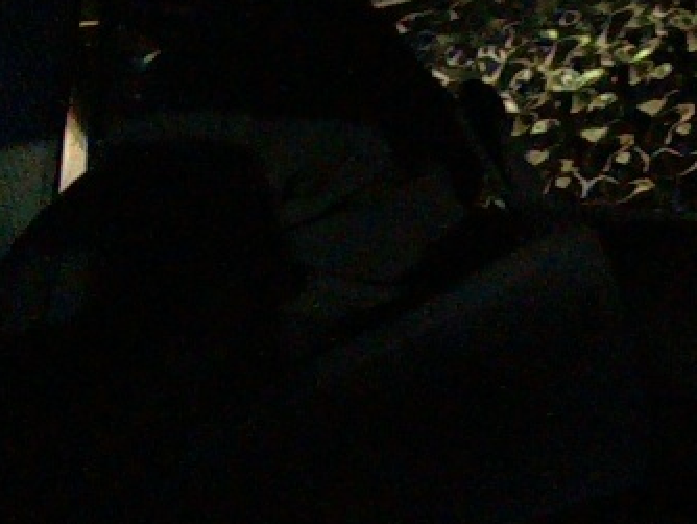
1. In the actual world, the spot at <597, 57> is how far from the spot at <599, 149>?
They're about 5.2 cm apart.
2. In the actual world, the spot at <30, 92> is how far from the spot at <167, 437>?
They're about 30.4 cm apart.
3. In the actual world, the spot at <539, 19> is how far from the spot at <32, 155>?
They're about 25.0 cm apart.
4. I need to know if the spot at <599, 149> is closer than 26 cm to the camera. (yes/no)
No
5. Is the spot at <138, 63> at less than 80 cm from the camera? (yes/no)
Yes
